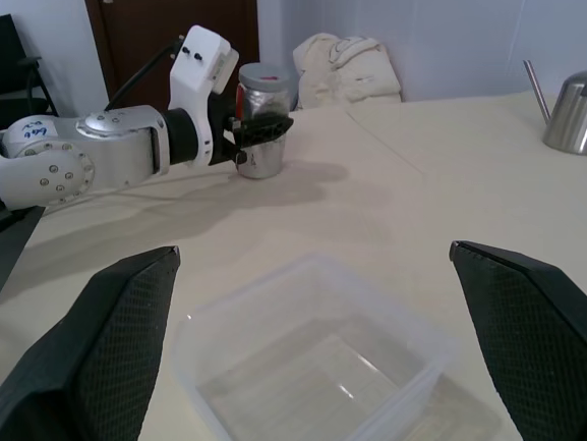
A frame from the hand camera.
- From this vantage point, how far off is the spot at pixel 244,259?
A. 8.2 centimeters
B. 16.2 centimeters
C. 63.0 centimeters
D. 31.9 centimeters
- D
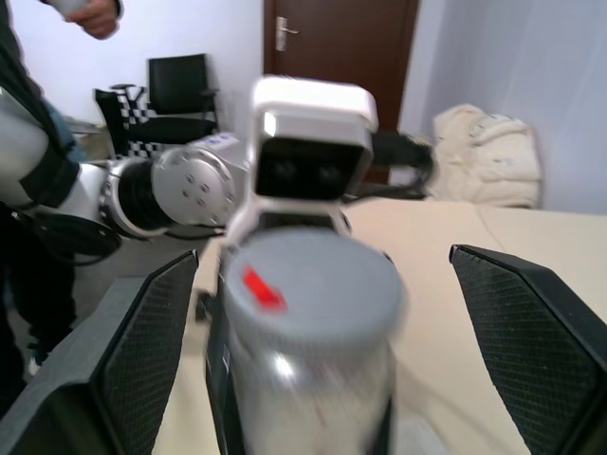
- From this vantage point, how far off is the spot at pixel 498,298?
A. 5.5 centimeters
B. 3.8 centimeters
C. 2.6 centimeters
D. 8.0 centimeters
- D
